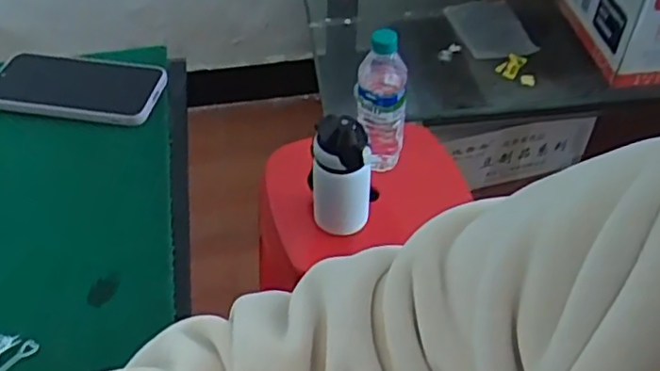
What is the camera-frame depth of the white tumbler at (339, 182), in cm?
87.3
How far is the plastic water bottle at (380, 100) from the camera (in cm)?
92.4
